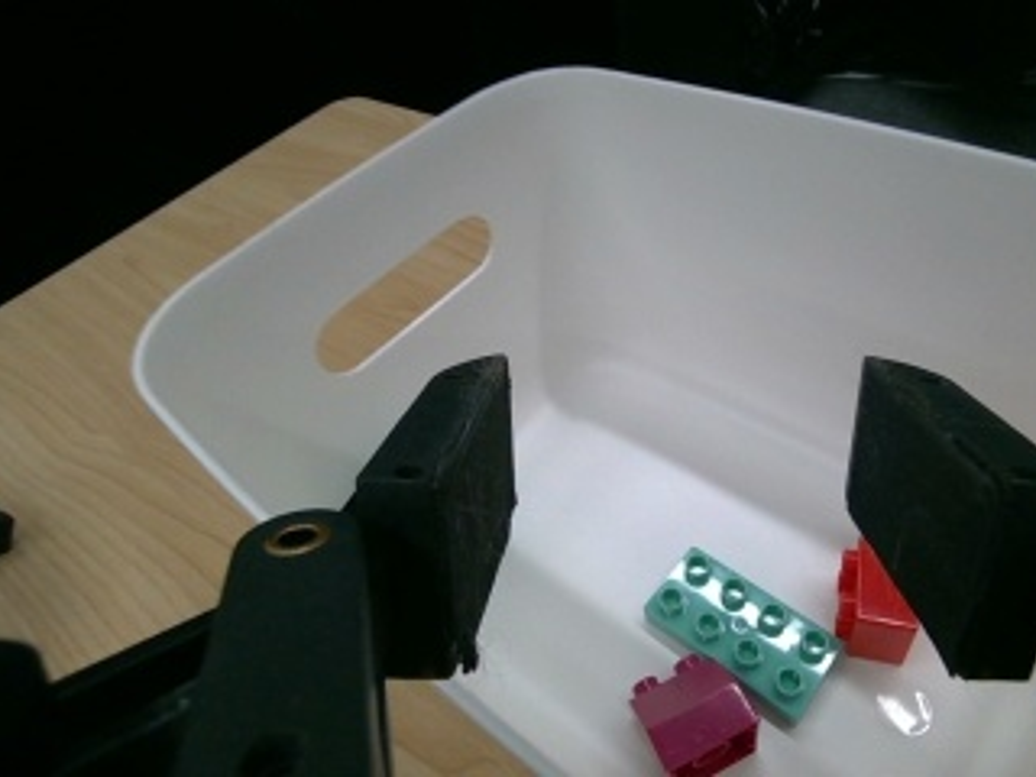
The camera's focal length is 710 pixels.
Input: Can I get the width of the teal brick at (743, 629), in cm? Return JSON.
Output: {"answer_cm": 2.8}
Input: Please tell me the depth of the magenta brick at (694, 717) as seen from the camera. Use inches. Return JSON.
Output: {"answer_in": 8.8}
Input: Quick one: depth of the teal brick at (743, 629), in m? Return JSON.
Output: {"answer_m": 0.246}
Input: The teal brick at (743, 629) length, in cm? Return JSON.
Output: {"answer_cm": 6.3}
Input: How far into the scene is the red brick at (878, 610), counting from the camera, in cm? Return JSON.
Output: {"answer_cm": 22.7}
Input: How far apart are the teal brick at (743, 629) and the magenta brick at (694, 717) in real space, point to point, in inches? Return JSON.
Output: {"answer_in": 1.4}
